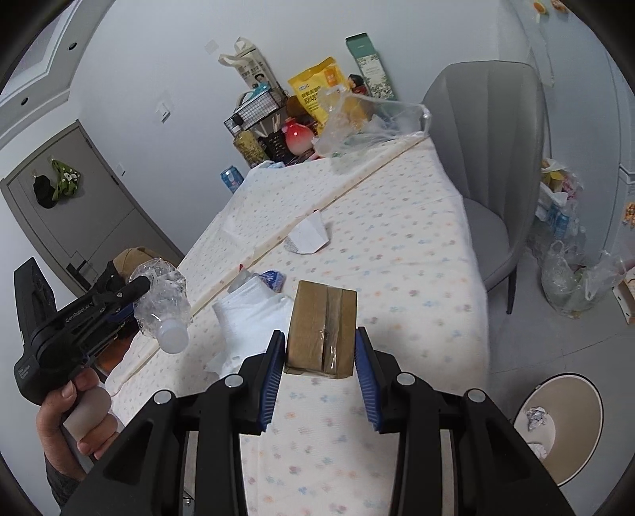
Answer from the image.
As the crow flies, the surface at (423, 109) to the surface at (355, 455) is 51.9 cm.
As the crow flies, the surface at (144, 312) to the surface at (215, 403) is 18.5 cm.
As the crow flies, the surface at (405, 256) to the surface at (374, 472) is 21.9 cm.
